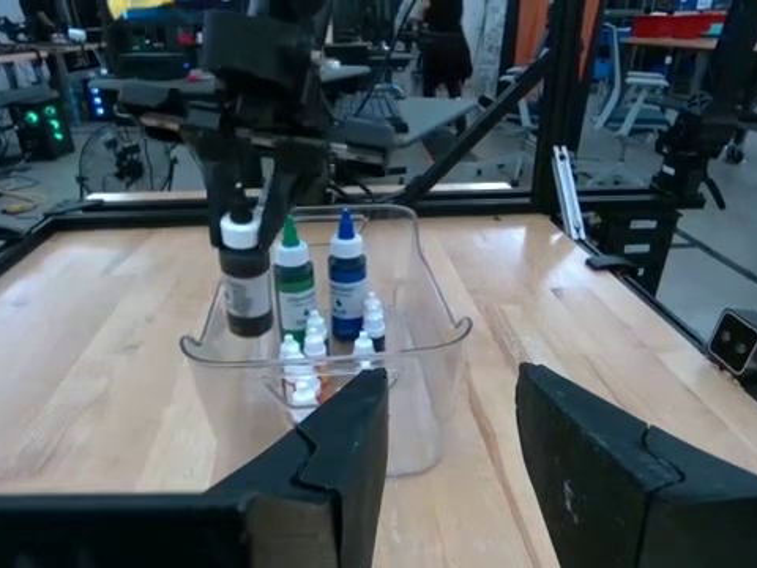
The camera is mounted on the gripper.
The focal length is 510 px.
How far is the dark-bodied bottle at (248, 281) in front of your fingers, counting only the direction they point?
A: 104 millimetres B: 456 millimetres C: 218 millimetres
C
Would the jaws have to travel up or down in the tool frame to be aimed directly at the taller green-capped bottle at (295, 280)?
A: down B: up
A
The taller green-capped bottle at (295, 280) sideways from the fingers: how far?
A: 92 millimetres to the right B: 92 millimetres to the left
B
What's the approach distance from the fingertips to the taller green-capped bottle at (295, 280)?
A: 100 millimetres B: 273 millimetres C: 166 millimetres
B
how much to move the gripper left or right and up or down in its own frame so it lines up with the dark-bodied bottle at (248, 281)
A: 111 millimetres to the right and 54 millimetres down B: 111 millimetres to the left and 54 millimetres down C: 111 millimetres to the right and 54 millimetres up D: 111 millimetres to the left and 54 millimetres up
B
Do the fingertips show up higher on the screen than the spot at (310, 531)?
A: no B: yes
B
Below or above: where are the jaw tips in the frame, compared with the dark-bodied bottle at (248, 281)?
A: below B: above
A
